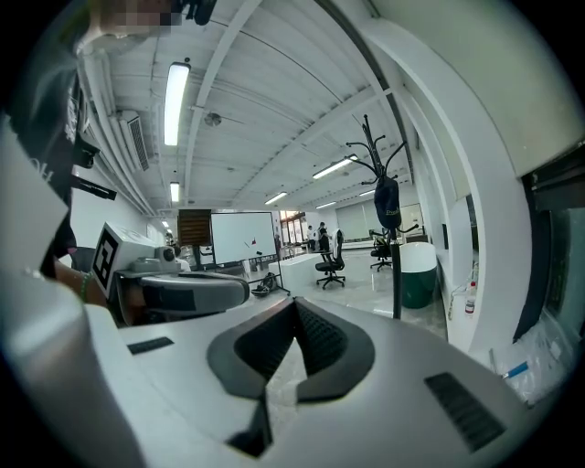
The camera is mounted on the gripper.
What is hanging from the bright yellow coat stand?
The stand is black, not yellow; a dark item hangs on it.
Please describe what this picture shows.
The picture shows a fisheye view over a gripper's dark jaws into a bright, white-walled office with ceiling lights, wheeled chairs, a large screen or board and a branching stand.
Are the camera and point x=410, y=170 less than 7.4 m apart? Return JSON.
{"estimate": true}
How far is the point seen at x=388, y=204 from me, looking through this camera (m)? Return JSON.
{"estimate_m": 0.6}
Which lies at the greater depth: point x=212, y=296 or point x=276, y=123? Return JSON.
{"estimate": "point x=276, y=123"}
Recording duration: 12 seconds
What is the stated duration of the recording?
The stated duration of the recording is 12 seconds.
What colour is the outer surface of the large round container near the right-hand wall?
The outer surface of the container is dark green.
